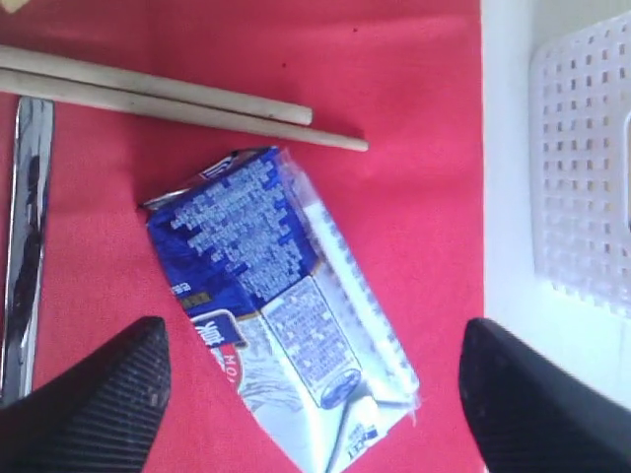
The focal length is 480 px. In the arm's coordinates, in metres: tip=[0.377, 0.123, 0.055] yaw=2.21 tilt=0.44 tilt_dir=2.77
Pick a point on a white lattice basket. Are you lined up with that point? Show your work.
White lattice basket: at (582, 71)
Going straight down, the gripper lands at: (288, 323)
Gap right in the picture ≈ 0.144 m
Gap up in the picture ≈ 0.088 m
Picture right, in the arm's axes = (cos(yaw), sin(yaw)) = (cos(2.21), sin(2.21)) = (-0.597, 0.803)
Picture up, in the arm's axes = (-sin(yaw), cos(yaw)) = (-0.803, -0.597)
Move = gap right × picture right + gap up × picture up = 0.144 × (-0.597, 0.803) + 0.088 × (-0.803, -0.597) = (-0.157, 0.063) m
Target = tip + move = (0.377, 0.123) + (-0.157, 0.063) = (0.220, 0.186) m
Length of the move = √((-0.157)² + 0.063²) = 0.169 m
Lined up (within 0.02 m)? 0.169 ≥ 0.02, so no
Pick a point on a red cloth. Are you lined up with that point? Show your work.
Red cloth: at (388, 71)
Going straight down, the gripper lands at: (288, 323)
Gap right in the picture ≈ 0.060 m
Gap up in the picture ≈ 0.084 m
Picture right, in the arm's axes = (cos(yaw), sin(yaw)) = (cos(2.21), sin(2.21)) = (-0.597, 0.803)
Picture up, in the arm's axes = (-sin(yaw), cos(yaw)) = (-0.803, -0.597)
Move = gap right × picture right + gap up × picture up = 0.060 × (-0.597, 0.803) + 0.084 × (-0.803, -0.597) = (-0.103, -0.002) m
Target = tip + move = (0.377, 0.123) + (-0.103, -0.002) = (0.274, 0.121) m
Length of the move = √((-0.103)² + (-0.002)²) = 0.103 m
Lined up (within 0.02 m)? 0.103 ≥ 0.02, so no
